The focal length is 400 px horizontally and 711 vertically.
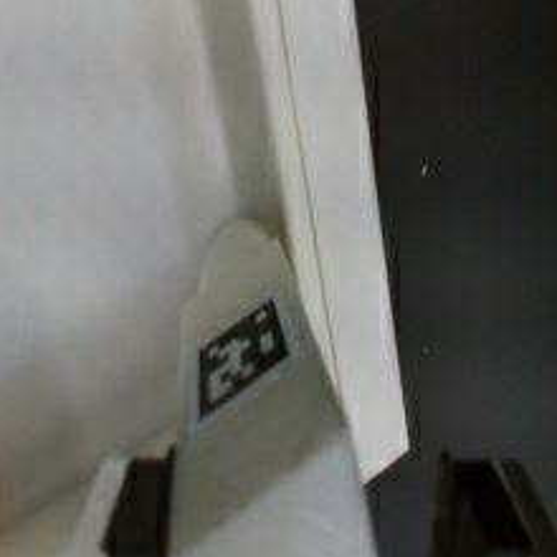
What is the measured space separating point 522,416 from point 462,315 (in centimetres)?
4.6

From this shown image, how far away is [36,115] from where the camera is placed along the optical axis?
13.0 centimetres

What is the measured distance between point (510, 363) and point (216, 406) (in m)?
0.15

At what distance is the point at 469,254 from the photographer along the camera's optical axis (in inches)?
6.50

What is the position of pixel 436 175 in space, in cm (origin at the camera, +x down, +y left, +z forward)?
(-2.3, -6.2, 15.7)

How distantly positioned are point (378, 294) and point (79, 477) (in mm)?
117

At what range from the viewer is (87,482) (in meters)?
0.15

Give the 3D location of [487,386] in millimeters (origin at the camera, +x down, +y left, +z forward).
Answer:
(27, -93, 178)

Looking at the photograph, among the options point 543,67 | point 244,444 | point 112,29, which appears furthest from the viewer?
point 543,67

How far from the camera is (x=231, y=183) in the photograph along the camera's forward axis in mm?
143

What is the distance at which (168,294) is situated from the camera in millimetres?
146

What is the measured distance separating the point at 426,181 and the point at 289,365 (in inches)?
3.95

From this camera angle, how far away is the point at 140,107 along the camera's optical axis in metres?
0.13

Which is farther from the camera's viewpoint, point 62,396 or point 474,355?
point 474,355

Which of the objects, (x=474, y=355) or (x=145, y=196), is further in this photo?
(x=474, y=355)

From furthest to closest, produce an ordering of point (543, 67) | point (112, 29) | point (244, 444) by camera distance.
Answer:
point (543, 67) → point (112, 29) → point (244, 444)

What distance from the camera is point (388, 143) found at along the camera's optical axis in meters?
0.15

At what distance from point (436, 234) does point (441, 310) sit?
0.02 m

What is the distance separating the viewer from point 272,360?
0.290ft

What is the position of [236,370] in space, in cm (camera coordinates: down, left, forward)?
(1.2, 1.0, 9.4)

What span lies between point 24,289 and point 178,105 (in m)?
0.06

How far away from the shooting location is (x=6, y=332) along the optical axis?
14.0 centimetres
